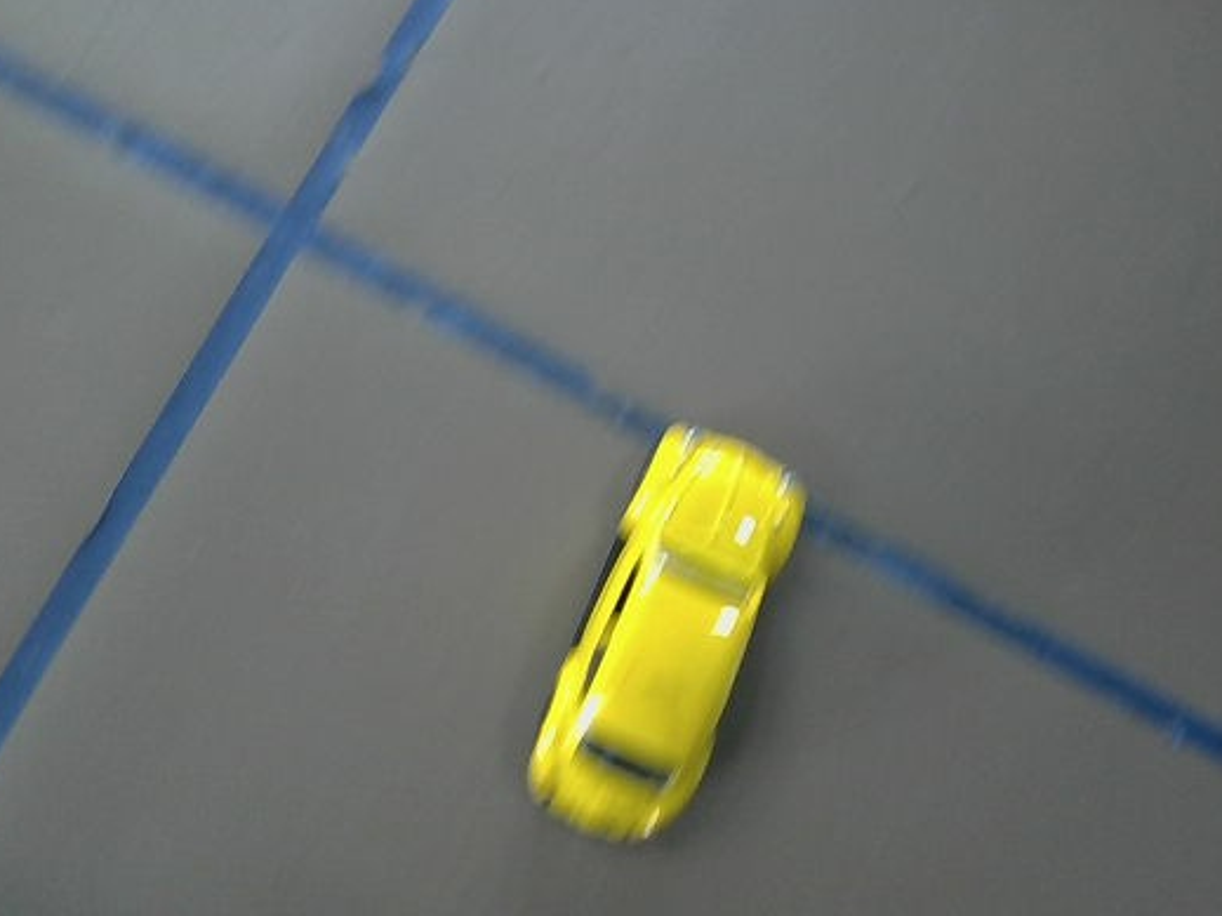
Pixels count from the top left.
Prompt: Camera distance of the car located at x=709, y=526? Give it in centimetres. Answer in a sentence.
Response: The car located at x=709, y=526 appears at a camera distance of 30.2 cm.

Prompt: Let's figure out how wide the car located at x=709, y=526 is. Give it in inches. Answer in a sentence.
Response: From the image, the width of the car located at x=709, y=526 is estimated at 1.7 in.

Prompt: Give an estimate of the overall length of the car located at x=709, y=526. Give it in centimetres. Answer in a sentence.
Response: The span of the car located at x=709, y=526 along its longest direction is 11.5 cm.

